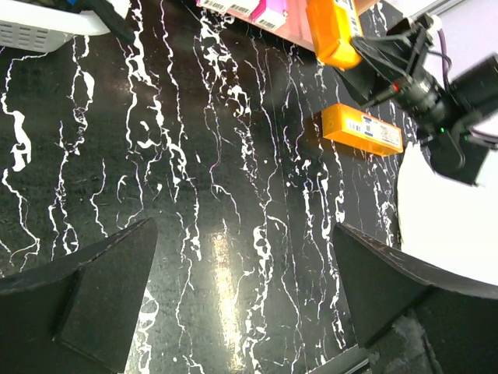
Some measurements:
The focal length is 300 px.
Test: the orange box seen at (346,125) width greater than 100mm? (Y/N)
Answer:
N
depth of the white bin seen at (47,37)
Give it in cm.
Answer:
23.4cm, roughly.
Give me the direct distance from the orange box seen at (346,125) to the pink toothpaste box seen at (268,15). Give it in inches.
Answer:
My estimate is 7.8in.
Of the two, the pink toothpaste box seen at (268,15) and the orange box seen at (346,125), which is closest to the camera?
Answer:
The pink toothpaste box is closer to the camera.
